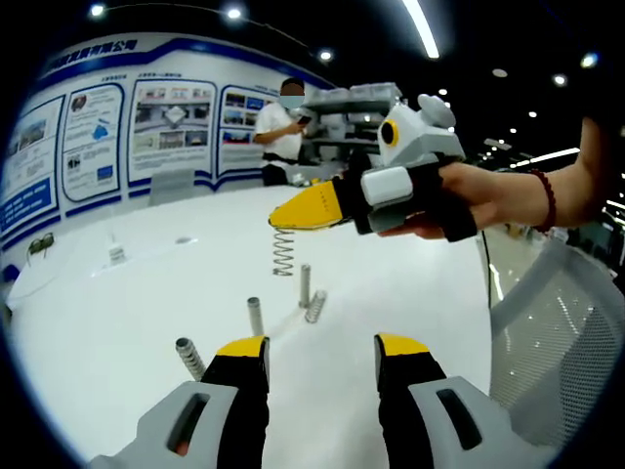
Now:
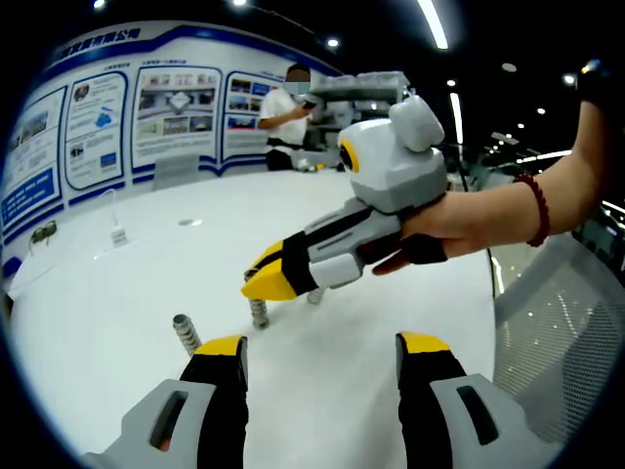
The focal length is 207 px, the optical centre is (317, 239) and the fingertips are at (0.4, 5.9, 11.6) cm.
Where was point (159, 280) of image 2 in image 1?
[159, 300]
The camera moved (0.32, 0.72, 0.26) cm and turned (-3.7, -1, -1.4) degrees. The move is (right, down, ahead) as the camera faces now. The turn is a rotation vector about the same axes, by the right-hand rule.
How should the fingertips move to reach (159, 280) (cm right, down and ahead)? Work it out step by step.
In image 1: (159, 300)
Lens distortion: too large to triangulate
Depth: about 22.6 cm
Right of the camera: about -22.4 cm
Down from the camera: about 5.9 cm
Offset = (right, down, depth) - fingertips = (-22.4, 5.9, 22.6) - (0.4, 5.9, 11.6) = (-22.8, 0.0, 11.0) cm
Between the fingers? no
